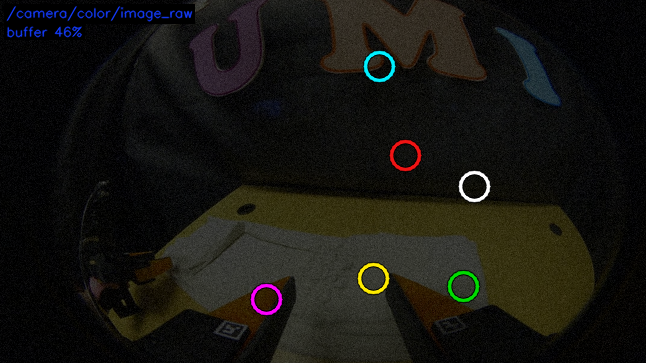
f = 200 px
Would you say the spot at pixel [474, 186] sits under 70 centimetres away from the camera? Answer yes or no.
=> yes
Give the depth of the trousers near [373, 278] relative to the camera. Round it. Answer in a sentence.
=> It's about 23 centimetres away.
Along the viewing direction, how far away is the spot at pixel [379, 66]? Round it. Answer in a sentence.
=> I'd say 31 centimetres.
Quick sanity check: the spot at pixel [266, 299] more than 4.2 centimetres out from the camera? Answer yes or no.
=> yes
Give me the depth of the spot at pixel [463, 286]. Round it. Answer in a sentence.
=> I'd say 17 centimetres.
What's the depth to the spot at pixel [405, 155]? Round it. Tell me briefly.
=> 41 centimetres, roughly.
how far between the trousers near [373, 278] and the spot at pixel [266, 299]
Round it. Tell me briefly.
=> ~18 centimetres
